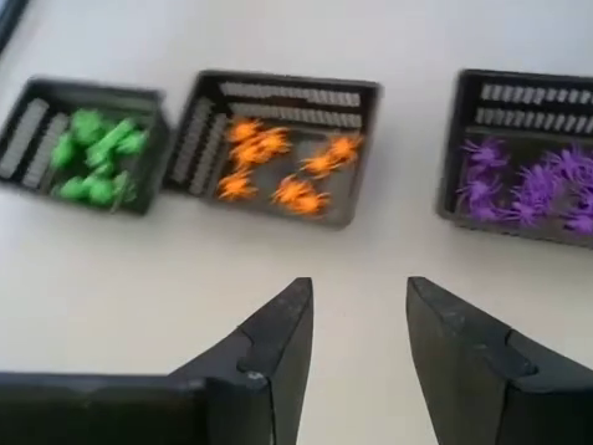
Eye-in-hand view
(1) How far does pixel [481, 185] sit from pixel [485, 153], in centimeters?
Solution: 2.8 cm
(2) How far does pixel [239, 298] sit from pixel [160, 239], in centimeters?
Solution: 9.4 cm
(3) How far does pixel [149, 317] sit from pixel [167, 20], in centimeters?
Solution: 31.9 cm
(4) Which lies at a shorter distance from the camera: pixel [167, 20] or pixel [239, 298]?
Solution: pixel [239, 298]
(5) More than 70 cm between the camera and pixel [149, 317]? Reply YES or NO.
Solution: NO
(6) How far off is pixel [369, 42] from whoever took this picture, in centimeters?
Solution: 37.4 cm
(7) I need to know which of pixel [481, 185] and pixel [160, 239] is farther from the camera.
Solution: pixel [160, 239]
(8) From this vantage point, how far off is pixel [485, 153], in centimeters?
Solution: 30.9 cm
